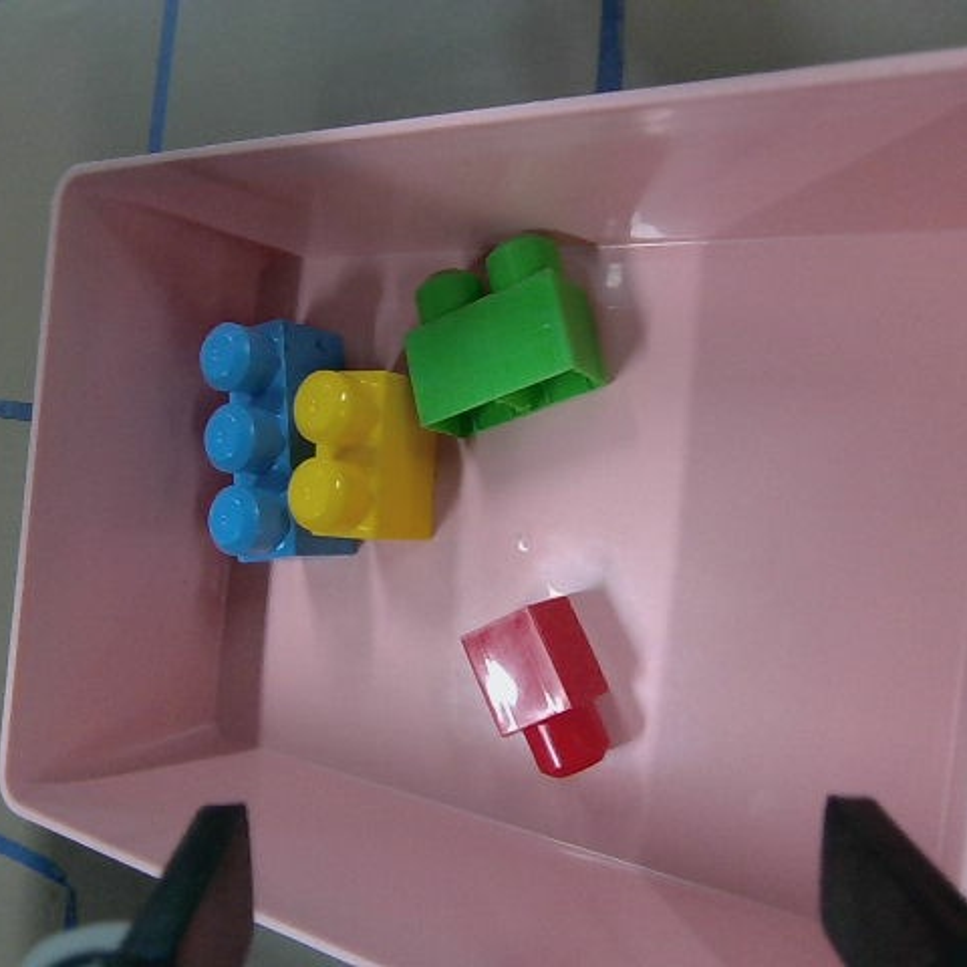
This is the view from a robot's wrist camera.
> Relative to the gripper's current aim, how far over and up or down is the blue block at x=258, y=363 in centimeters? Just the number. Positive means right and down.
(-9.0, -8.1)
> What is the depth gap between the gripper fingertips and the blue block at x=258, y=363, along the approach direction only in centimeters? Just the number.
20.7
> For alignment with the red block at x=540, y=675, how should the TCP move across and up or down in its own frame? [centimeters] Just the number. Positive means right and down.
(1.5, 2.5)
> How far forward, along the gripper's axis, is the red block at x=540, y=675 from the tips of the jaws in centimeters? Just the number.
15.6
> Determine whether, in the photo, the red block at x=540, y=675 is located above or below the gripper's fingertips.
above
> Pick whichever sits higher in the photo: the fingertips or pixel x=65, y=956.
the fingertips
